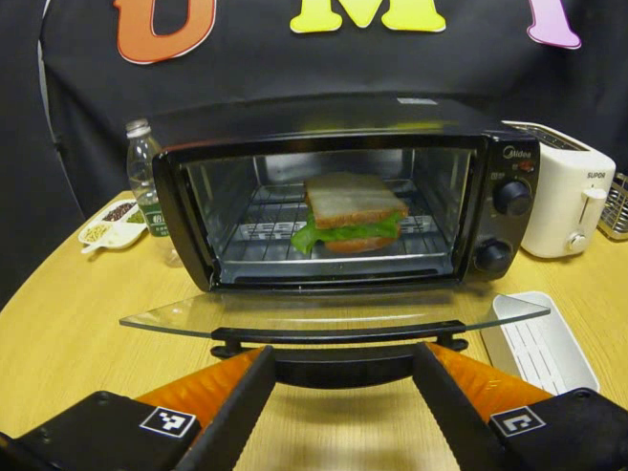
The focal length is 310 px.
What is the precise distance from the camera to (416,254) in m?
0.290

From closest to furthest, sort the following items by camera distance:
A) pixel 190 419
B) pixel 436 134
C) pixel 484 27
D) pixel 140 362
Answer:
pixel 190 419, pixel 436 134, pixel 140 362, pixel 484 27

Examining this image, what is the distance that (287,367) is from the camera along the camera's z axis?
136 millimetres

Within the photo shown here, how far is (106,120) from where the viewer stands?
0.604 m

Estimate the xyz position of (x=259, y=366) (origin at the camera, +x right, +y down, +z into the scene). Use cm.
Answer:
(-2.5, 6.6, 12.3)

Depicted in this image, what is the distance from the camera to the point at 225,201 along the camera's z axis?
0.337 m

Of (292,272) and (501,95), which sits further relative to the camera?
(501,95)

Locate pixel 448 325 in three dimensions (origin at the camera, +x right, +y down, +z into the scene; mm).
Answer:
(73, 57, 150)

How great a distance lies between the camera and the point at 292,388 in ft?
0.757

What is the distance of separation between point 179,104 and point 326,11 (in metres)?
0.395

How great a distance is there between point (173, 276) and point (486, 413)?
382 millimetres

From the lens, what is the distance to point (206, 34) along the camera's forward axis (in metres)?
0.504

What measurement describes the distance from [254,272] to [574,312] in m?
0.357

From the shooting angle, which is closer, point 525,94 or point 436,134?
point 436,134

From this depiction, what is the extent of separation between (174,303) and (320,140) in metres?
0.261

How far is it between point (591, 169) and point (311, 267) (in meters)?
0.340

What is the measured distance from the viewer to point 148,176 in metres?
0.320

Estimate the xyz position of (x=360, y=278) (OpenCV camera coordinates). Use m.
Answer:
(0.044, 0.047, 0.289)

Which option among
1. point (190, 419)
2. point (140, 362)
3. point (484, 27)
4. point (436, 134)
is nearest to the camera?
point (190, 419)

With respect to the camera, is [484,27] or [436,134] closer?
[436,134]

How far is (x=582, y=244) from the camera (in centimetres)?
27.8

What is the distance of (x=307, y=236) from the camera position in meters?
0.309

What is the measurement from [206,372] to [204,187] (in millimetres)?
212
